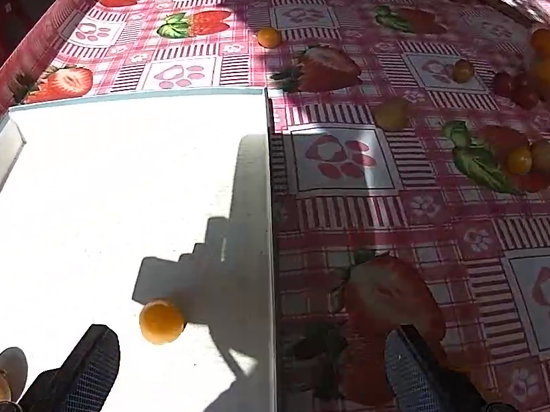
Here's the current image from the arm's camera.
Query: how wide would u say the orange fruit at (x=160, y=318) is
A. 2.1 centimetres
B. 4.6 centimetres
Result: A
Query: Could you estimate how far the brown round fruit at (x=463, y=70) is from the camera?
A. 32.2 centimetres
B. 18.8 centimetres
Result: A
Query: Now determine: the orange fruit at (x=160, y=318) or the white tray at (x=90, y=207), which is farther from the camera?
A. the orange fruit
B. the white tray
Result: B
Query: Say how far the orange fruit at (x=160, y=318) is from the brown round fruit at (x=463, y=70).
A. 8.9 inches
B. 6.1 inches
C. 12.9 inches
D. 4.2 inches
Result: C
